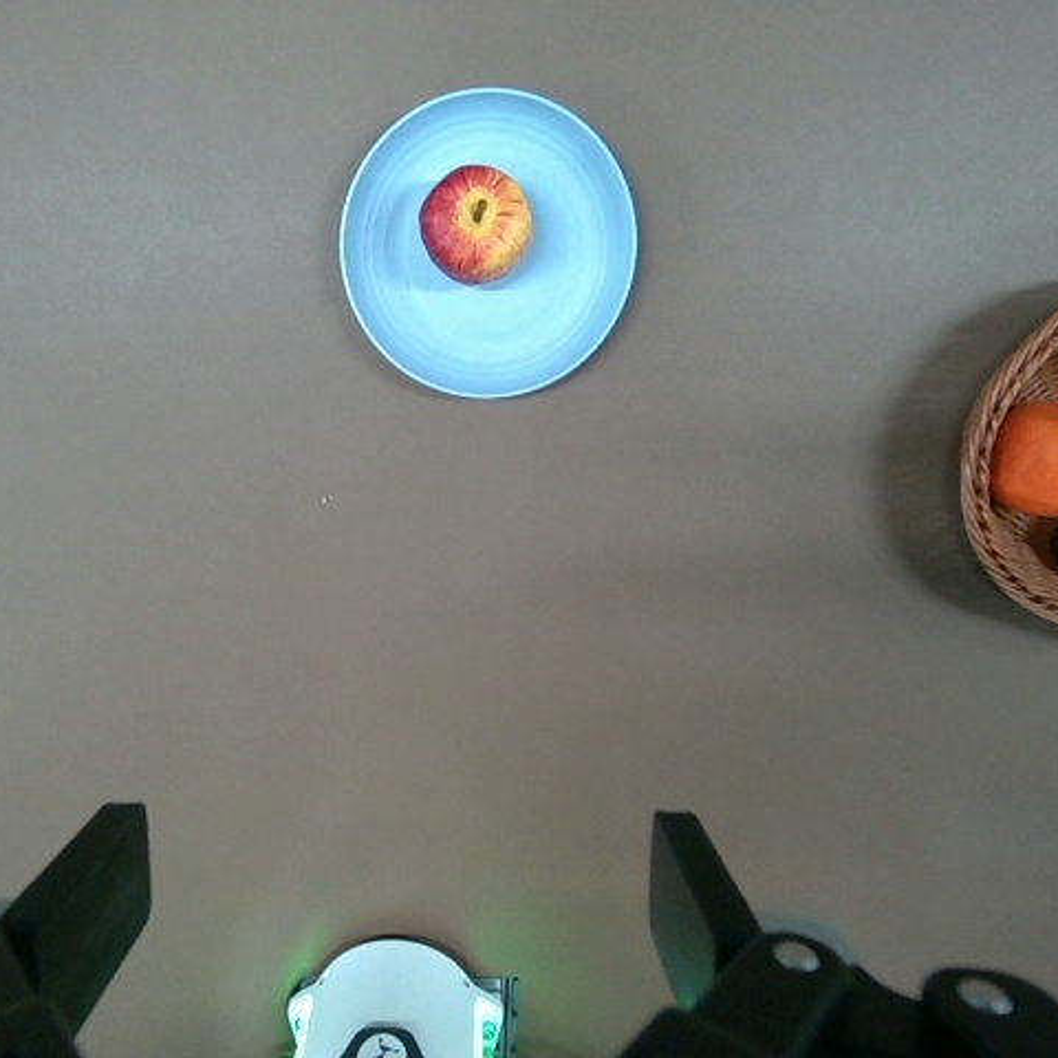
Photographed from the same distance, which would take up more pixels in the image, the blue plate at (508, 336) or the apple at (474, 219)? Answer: the blue plate
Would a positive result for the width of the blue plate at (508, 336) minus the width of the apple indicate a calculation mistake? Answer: no
